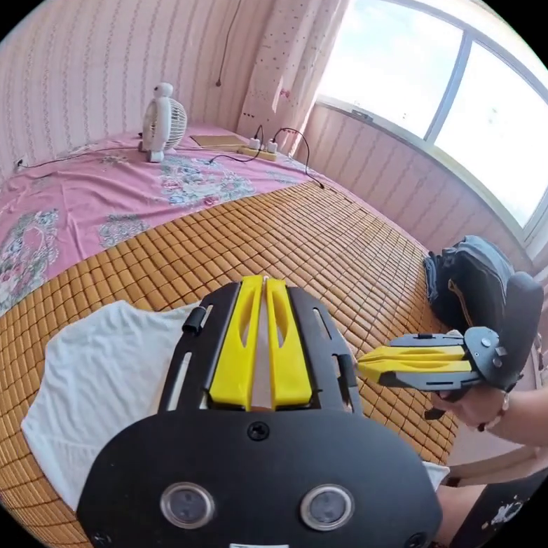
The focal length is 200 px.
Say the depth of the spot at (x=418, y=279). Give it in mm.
Approximately 558 millimetres.
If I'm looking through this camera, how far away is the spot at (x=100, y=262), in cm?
Approximately 29.6 centimetres.
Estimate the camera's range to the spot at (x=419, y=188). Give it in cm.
Approximately 98.4 centimetres.
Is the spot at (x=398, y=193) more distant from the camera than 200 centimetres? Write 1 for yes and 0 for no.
0
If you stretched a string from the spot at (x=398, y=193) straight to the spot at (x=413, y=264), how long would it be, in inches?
Approximately 29.1 inches.
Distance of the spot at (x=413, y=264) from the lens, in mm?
Approximately 612 millimetres.
